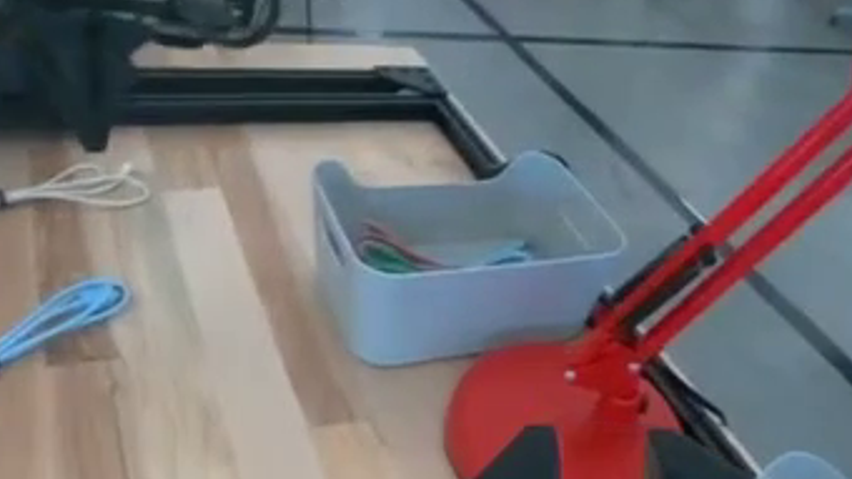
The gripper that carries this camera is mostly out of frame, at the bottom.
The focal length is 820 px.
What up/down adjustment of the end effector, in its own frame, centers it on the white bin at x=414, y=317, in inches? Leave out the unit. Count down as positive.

4.8

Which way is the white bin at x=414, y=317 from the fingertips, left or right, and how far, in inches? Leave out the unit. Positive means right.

-3.1

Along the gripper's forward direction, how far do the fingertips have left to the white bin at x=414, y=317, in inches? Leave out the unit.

15.2

